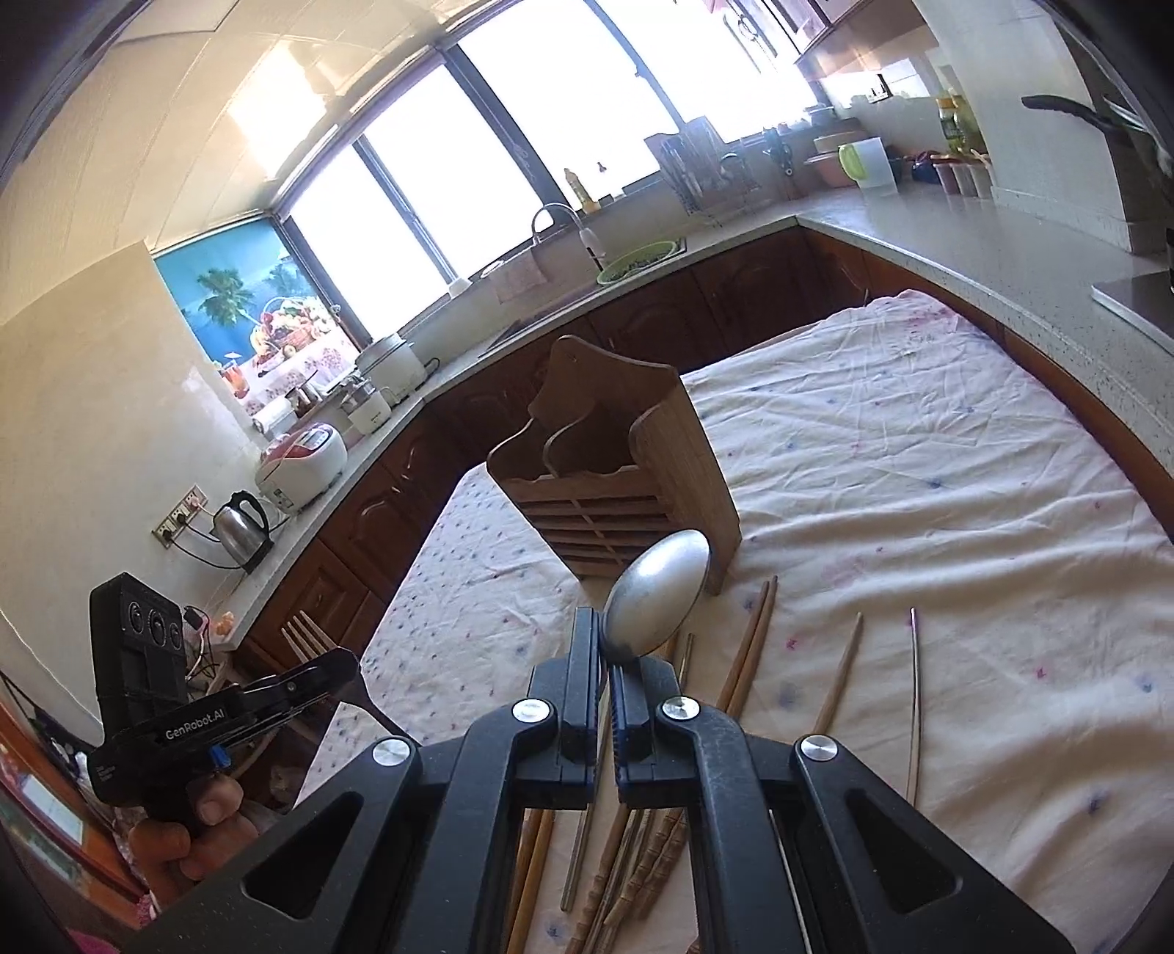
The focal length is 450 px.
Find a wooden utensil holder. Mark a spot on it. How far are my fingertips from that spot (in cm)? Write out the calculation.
Where the fingertips would meet: at (600, 629), depth ~ 12.9 cm
Wooden utensil holder: at (609, 409), depth ~ 31.2 cm
Forward = object depth - fingertip depth = 31.2 - 12.9 = 18.3 cm
Right of the fingertips ~ 0.8 cm
Down from the fingertips ~ -10.3 cm
Total distance = sqrt(forward**2 + right**2 + down**2) = sqrt(18.3**2 + 0.8**2 + (-10.3)**2) = 21.0 cm
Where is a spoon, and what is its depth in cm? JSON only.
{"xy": [654, 594], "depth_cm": 10.2}
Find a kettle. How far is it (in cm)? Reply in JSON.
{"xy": [246, 538], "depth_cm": 111.5}
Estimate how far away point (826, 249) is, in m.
0.866
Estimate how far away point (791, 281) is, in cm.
109.4
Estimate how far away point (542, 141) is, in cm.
148.2
